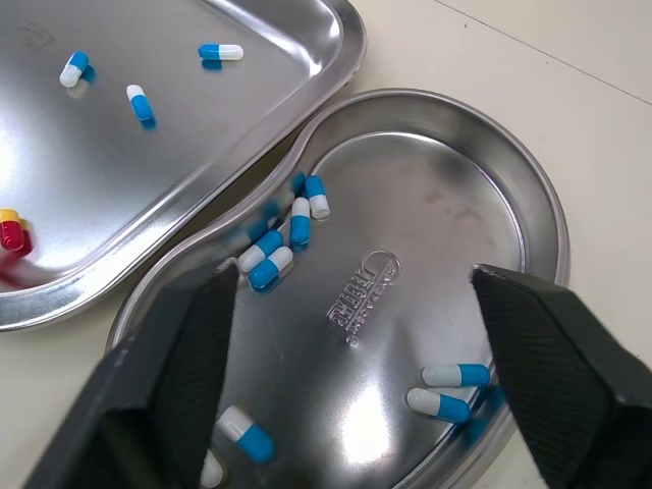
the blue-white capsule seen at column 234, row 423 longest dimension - 0.021 m
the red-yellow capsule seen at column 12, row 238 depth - 0.148 m
